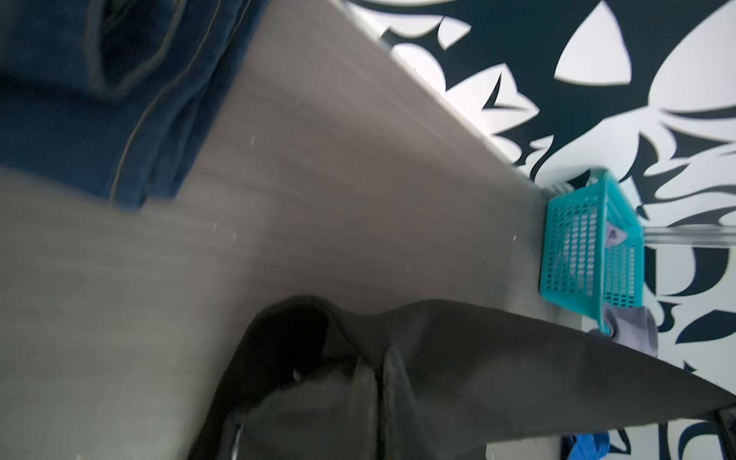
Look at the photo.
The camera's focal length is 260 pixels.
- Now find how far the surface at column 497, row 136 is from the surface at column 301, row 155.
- about 352mm
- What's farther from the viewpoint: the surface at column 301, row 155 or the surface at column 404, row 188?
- the surface at column 404, row 188
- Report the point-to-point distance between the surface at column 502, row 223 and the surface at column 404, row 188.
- about 230mm
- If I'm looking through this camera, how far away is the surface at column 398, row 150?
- about 306mm
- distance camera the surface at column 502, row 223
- about 442mm
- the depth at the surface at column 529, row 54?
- about 300mm
